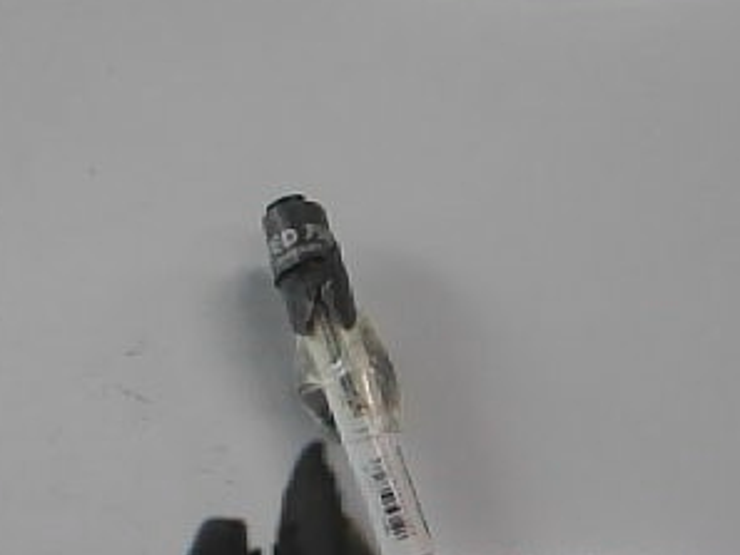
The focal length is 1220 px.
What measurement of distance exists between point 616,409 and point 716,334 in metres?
0.04

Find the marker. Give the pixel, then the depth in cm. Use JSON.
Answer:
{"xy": [345, 369], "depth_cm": 34.8}

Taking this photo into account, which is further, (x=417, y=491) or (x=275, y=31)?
(x=275, y=31)

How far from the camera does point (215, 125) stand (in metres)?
0.39

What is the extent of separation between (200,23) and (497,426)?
162mm

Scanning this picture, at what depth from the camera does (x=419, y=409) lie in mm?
374

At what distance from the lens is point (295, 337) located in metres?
0.36

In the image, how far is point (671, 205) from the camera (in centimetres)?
40.3

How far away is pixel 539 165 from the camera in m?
0.40

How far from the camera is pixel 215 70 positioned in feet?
1.30

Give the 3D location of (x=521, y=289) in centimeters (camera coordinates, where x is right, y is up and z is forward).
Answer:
(4.8, -0.4, 38.9)

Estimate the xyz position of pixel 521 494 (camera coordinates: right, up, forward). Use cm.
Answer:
(4.6, -6.5, 37.0)

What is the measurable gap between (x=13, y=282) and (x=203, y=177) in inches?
2.67

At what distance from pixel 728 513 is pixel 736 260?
81 millimetres

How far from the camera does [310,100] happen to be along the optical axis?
399 millimetres

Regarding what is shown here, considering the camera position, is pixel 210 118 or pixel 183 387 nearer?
pixel 183 387

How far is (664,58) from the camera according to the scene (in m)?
0.42
